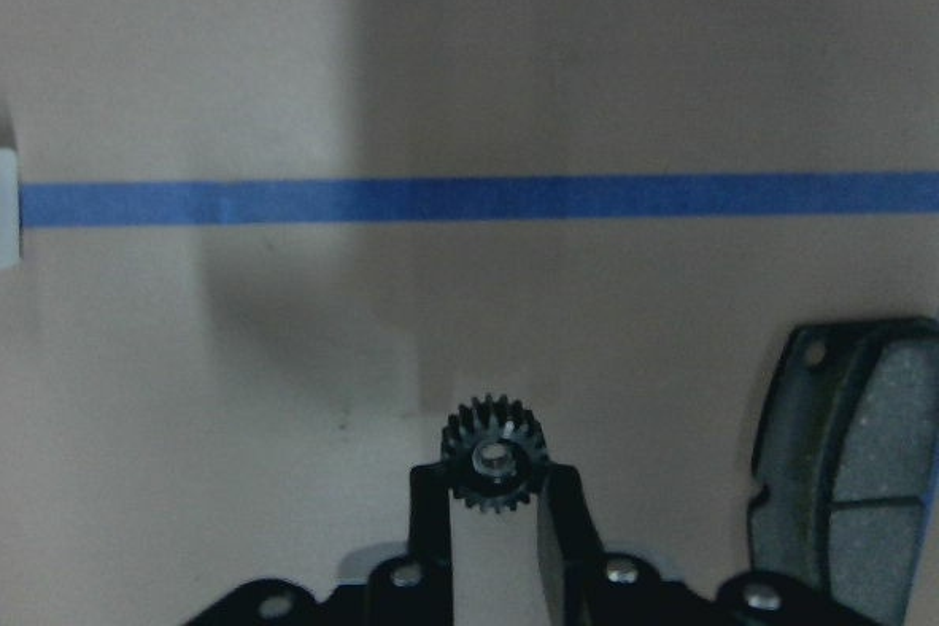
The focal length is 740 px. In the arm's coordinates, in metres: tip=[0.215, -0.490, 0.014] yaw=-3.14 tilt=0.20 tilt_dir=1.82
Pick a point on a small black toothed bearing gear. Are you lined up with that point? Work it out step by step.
Small black toothed bearing gear: at (496, 459)
Where the gripper would land: (483, 470)
Gap right in the picture ≈ 0.000 m
Gap up in the picture ≈ 0.015 m
Picture right, in the arm's axes = (cos(yaw), sin(yaw)) = (cos(-3.14), sin(-3.14)) = (-1.000, -0.002)
Picture up, in the arm's axes = (-sin(yaw), cos(yaw)) = (0.002, -1.000)
Move = gap right × picture right + gap up × picture up = 0.000 × (-1.000, -0.002) + 0.015 × (0.002, -1.000) = (0.000, -0.015) m
Target = tip + move = (0.215, -0.490) + (0.000, -0.015) = (0.215, -0.505) m
Length of the move = √(0.000² + (-0.015)²) = 0.015 m
Lined up (within 0.02 m)? 0.015 < 0.02, so yes
